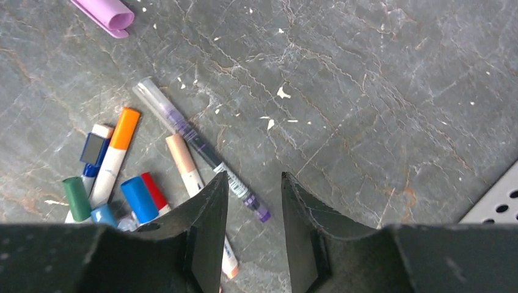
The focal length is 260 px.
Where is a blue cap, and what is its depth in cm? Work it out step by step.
Location: (134, 187)
Edge pixels: (130, 205), (150, 194)
Apparent size = √((150 − 130)² + (205 − 194)²) = 23 px
Physical size ≈ 1.5 cm
Depth = focal length × physical size / apparent size = 260 × 1.5 / 23 = 17.0 cm
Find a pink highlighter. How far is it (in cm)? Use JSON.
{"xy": [109, 12], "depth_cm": 17.1}
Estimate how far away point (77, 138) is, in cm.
20.0
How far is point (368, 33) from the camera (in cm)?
20.0
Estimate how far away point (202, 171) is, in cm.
20.8
